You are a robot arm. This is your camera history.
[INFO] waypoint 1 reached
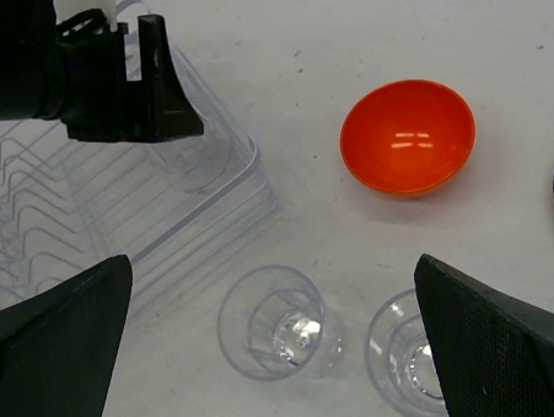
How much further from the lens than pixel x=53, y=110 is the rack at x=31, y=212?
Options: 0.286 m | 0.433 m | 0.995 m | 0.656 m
0.286 m
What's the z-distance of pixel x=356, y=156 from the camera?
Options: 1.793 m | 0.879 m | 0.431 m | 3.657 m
0.431 m
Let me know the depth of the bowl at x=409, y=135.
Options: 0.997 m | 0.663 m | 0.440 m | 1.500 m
0.440 m
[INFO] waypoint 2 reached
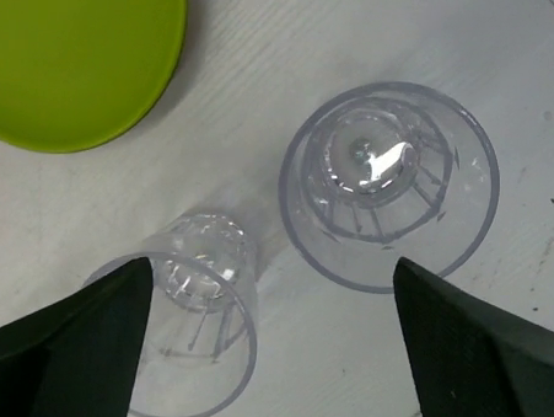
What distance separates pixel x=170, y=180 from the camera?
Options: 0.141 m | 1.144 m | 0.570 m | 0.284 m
0.284 m
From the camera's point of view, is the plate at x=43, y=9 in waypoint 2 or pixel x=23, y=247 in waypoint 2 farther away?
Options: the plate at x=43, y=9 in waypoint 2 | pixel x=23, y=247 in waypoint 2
pixel x=23, y=247 in waypoint 2
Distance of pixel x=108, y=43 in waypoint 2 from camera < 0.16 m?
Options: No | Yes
No
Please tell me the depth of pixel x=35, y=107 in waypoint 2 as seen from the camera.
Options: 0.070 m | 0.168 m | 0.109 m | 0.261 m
0.261 m
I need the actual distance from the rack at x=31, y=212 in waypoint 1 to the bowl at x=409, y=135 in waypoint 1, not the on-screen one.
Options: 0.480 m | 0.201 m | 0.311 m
0.480 m
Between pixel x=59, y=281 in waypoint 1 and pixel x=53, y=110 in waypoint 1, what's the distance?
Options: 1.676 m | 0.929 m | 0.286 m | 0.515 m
0.286 m
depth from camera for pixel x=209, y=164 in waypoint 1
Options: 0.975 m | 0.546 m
0.546 m
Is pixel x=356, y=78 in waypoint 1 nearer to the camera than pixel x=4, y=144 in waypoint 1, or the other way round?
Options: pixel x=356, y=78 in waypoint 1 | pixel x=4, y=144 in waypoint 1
pixel x=356, y=78 in waypoint 1
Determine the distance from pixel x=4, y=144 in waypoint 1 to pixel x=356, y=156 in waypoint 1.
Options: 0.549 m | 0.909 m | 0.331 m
0.549 m
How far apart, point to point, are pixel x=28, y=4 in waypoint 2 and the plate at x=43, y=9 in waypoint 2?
0.008 m
